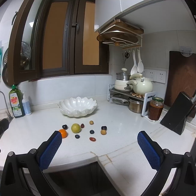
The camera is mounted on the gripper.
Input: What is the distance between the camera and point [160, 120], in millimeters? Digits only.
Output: 521
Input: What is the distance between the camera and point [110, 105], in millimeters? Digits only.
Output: 809
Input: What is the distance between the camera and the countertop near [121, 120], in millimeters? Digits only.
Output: 550
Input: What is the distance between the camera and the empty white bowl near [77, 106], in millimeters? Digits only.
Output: 745
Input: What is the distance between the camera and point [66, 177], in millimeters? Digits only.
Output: 254
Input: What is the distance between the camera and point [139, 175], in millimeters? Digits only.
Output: 199
